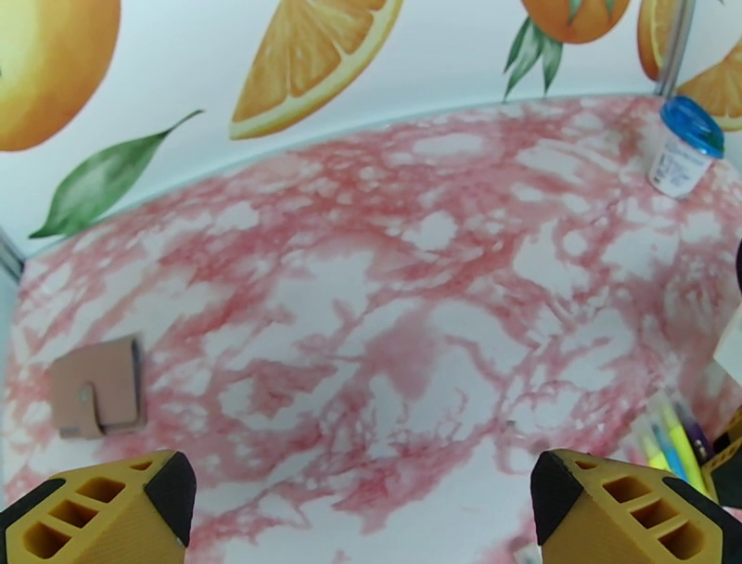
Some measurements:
Operator: Lateral offset direction of the small tan pouch at x=96, y=378 relative to the TCP: left or right?
Robot: left
Operator: How far forward until the jaws are level with the small tan pouch at x=96, y=378 (millimeters)?
Robot: 140 mm
Operator: hmm, the yellow pen at x=660, y=402... left of my hand or right?
Robot: right
Operator: How far away along the pointing direction is the yellow pen at x=660, y=402 from the gripper fingertips (millimeters)?
Robot: 103 mm
